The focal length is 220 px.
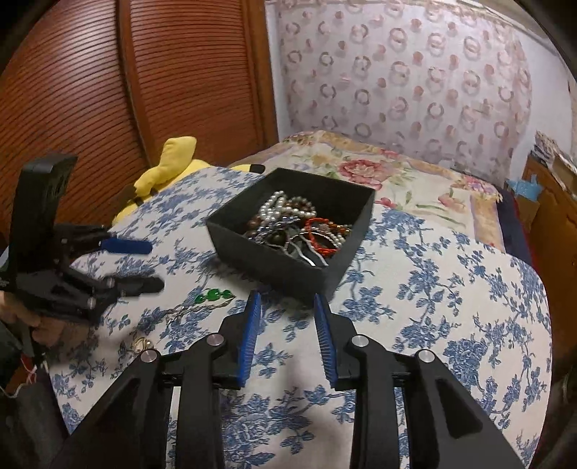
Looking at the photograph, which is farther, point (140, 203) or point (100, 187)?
point (100, 187)

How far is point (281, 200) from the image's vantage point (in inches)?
9.94

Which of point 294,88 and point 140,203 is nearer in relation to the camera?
point 140,203

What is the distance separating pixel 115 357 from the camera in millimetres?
151

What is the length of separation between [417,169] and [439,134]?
874 millimetres

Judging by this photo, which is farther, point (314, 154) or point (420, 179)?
point (314, 154)

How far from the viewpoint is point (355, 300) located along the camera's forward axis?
190 millimetres

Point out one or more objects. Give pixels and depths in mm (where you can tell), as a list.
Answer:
- flowered bed (397, 173): 955 mm
- green-bead necklace (213, 297)
- silver hair comb (310, 258)
- yellow plush toy (170, 162): 561 mm
- wooden slatted door (108, 90)
- black open box (252, 253): 183 mm

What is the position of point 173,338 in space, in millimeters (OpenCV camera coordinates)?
(-105, 87, 172)

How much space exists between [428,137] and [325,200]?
1.850m

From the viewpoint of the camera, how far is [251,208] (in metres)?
0.254

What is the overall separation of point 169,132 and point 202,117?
190 millimetres

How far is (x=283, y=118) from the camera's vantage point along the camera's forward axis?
205.4cm

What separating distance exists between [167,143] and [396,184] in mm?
906

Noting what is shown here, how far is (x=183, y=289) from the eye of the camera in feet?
0.702

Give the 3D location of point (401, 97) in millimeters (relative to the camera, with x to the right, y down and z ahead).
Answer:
(937, -1204, 1359)

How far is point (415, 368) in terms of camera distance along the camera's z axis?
0.202 feet

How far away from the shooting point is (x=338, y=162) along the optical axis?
1.069 metres
